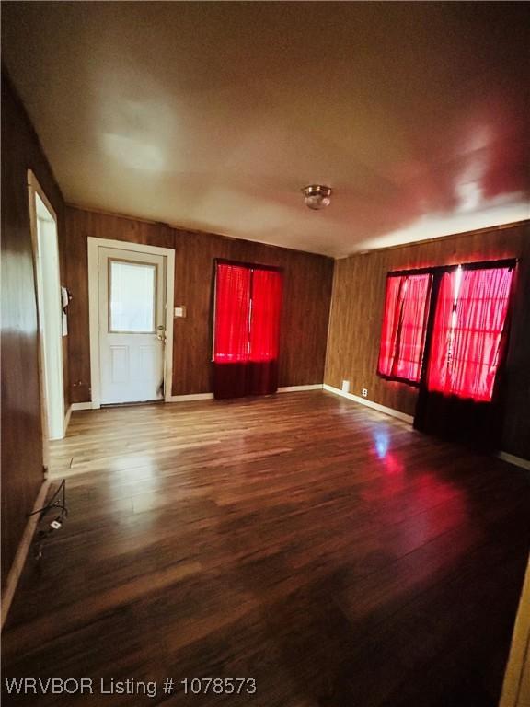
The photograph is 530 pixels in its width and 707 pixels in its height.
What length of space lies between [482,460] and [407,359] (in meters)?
1.46

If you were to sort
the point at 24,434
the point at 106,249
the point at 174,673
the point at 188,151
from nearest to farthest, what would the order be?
1. the point at 174,673
2. the point at 24,434
3. the point at 188,151
4. the point at 106,249

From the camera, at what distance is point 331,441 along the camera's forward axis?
329 centimetres

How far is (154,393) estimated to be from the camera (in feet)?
14.1

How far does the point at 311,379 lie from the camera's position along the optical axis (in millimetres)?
5598

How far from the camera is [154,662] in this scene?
1133mm

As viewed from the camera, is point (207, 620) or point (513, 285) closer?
point (207, 620)

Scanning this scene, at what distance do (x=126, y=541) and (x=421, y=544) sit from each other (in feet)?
5.86

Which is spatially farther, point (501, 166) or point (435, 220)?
point (435, 220)

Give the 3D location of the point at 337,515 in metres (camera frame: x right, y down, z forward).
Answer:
(0.50, 1.13, 2.05)

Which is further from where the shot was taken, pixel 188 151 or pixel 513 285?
pixel 513 285

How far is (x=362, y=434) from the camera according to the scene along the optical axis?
11.7 ft

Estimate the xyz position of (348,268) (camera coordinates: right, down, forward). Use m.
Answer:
(1.45, -1.48, 5.14)

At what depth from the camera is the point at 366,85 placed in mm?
1363

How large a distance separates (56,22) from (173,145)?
0.84 meters

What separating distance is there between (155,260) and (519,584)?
449cm

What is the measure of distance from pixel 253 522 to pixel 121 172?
287 cm

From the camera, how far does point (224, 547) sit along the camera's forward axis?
5.61 ft

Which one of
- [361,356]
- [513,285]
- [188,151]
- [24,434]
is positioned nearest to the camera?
[24,434]

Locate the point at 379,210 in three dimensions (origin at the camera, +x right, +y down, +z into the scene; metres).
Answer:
(1.12, -1.40, 2.89)

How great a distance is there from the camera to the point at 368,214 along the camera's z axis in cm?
301

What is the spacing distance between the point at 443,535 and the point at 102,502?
2.30 metres

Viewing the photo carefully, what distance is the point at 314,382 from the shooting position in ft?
18.5
